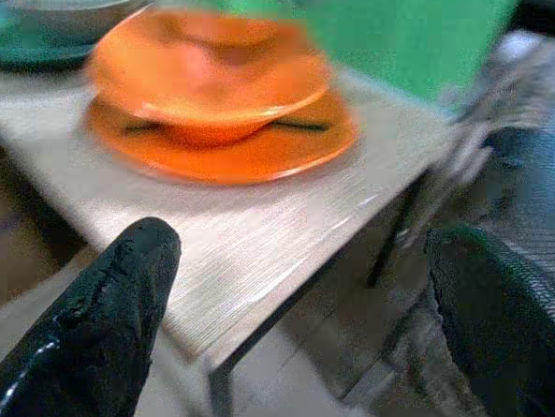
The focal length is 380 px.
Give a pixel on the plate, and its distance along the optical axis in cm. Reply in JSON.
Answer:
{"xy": [231, 153], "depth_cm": 30.8}

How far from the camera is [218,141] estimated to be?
0.313 m

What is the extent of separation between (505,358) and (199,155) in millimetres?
265

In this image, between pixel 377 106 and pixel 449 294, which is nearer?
pixel 449 294

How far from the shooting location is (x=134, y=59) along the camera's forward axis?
0.313 metres

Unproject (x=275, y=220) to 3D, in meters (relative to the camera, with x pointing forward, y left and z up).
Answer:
(0.267, 0.001, -0.009)

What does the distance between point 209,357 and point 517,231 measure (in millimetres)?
455

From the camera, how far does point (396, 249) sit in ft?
3.174

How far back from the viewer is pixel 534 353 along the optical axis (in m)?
0.062

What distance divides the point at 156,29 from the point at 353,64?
9.63 inches

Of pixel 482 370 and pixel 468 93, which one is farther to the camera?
pixel 468 93

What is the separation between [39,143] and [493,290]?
33.7 cm

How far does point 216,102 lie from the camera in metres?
0.336

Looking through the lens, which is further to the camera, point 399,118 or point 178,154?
point 399,118

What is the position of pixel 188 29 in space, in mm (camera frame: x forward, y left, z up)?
(354, 83, 167)

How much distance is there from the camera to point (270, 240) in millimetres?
253

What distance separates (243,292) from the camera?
224 millimetres

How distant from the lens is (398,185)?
1.001 ft
